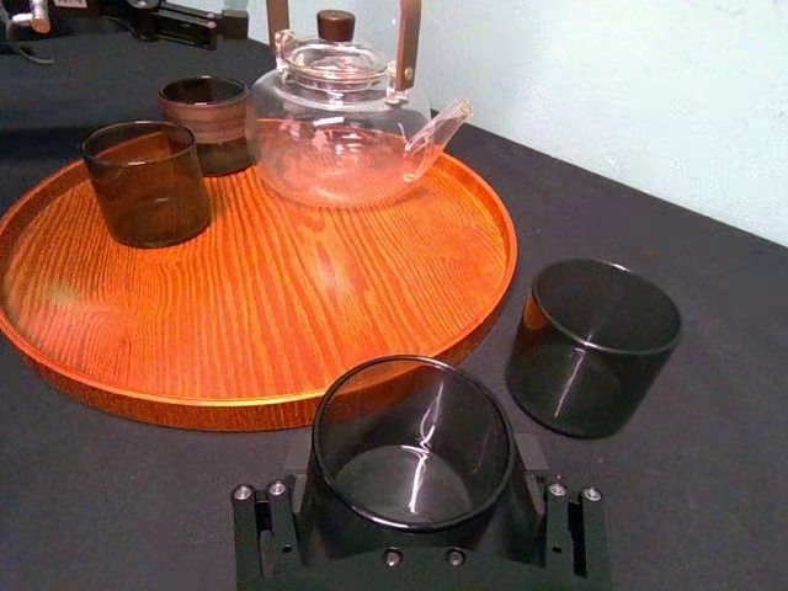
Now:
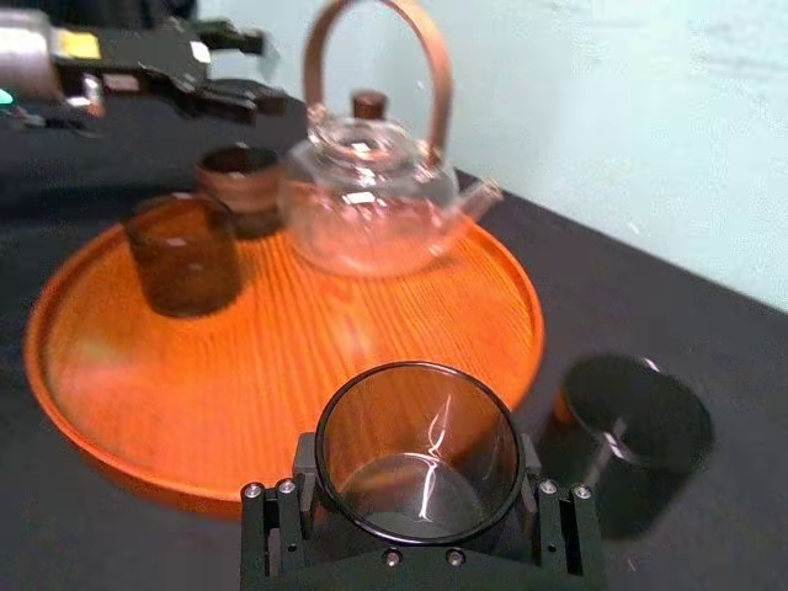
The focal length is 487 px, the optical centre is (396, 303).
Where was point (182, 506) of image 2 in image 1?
[152, 421]
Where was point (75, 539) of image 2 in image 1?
[42, 455]
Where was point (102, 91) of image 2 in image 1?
[47, 6]
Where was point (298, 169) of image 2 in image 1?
[265, 94]
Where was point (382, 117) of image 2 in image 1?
[349, 38]
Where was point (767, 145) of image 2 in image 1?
[743, 65]
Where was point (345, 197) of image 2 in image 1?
[314, 123]
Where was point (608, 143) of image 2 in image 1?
[585, 72]
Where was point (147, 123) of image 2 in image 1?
[106, 66]
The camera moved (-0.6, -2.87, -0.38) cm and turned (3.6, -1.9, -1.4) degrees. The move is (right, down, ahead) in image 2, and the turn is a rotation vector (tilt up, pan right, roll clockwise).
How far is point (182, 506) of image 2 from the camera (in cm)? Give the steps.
Same point in image 1: (152, 421)
Lens distortion: small
Corrected for the turn = (152, 421) rotated by (-3.6, 1.9, 1.4) degrees = (165, 446)
Parallax in y = 446 - 506 = -60 px
Pixels from centre = 446 - 303 = 143 px
Depth = (focal length × move down - pixels from centre × move ahead) / parallax = (487 × (-2.87) - 143 × (-0.38)) / (-60) = (-1397.69 - (-54.34)) / (-60) = -1343.35 / (-60) = 22.4 cm
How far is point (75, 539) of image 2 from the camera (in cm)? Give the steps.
Same point in image 1: (42, 455)
Lens distortion: small
Corrected for the turn = (42, 455) rotated by (-3.6, 1.9, 1.4) degrees = (55, 477)
Parallax in y = 477 - 539 = -62 px
Pixels from centre = 477 - 303 = 174 px
Depth = (focal length × move down - pixels from centre × move ahead) / parallax = (487 × (-2.87) - 174 × (-0.38)) / (-62) = (-1397.69 - (-66.12)) / (-62) = -1331.57 / (-62) = 21.5 cm
